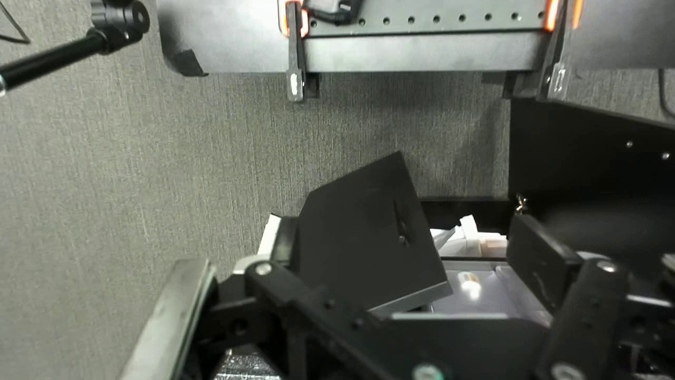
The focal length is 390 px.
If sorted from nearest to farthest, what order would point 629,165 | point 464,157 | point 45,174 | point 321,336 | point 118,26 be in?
point 321,336 → point 118,26 → point 629,165 → point 464,157 → point 45,174

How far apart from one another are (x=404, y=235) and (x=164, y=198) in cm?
104.9

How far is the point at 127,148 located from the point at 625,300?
4.871ft

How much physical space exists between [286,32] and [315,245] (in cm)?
48.0

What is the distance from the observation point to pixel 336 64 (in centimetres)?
41.8

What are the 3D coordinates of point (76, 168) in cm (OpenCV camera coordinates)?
(-94.0, -8.3, 138.2)

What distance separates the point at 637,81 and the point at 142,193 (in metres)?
1.60

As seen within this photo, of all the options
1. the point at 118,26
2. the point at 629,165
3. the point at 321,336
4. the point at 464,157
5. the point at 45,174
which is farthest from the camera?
the point at 45,174

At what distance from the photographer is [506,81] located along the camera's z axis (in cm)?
44.8

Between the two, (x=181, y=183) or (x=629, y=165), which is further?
(x=181, y=183)

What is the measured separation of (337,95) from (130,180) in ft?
2.63

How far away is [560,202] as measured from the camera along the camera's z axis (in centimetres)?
84.9

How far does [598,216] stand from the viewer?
2.353 ft

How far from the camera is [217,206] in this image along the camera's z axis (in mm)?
1366

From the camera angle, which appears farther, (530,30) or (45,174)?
(45,174)

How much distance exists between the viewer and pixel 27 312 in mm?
1640

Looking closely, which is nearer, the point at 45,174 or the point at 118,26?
the point at 118,26

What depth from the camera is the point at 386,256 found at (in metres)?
0.59

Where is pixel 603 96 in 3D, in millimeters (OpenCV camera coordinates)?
(755, -273, 1111)

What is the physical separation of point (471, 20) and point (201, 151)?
1100 mm

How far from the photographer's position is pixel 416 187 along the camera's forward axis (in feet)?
4.04

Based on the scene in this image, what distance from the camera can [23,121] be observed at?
134.7cm

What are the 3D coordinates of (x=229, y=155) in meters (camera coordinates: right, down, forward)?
(-0.371, -0.119, 1.298)
